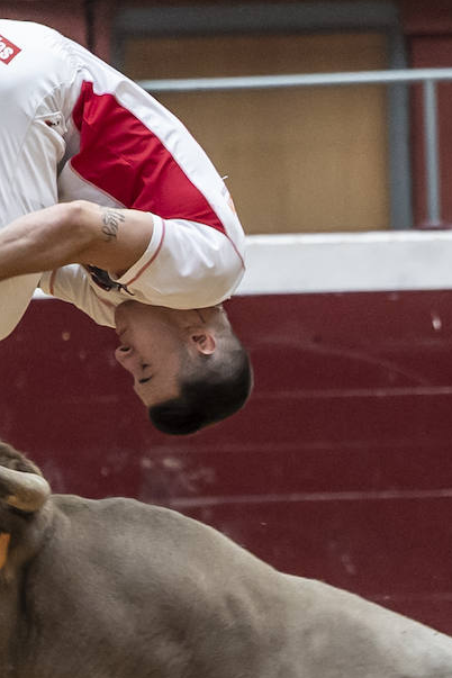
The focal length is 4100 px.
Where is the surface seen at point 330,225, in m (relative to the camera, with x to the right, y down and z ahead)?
(0.50, -0.55, 19.86)

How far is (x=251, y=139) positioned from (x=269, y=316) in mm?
3932

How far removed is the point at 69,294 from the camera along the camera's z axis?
27.8 feet

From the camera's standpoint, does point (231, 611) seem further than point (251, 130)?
No

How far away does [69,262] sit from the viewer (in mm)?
7508

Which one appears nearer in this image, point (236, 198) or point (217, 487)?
point (217, 487)

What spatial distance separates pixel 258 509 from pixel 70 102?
8.12 metres

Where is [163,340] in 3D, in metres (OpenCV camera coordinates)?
(-0.12, 0.00, 8.00)

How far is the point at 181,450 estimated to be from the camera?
16.1 m

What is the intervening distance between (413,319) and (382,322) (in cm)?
12

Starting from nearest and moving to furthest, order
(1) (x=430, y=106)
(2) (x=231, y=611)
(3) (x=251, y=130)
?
(2) (x=231, y=611)
(1) (x=430, y=106)
(3) (x=251, y=130)

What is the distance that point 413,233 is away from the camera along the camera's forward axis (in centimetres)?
1619

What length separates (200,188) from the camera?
318 inches

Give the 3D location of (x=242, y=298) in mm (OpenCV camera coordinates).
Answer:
(64, -158, 16029)

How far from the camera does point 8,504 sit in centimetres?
702

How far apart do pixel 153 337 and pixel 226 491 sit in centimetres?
812

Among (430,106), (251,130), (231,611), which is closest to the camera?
(231,611)

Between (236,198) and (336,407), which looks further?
(236,198)

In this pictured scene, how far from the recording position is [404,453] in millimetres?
16187

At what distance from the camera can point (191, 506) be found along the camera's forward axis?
16.0 metres

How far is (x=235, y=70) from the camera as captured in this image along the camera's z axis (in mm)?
20589

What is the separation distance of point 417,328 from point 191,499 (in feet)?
3.66

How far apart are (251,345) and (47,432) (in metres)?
0.87
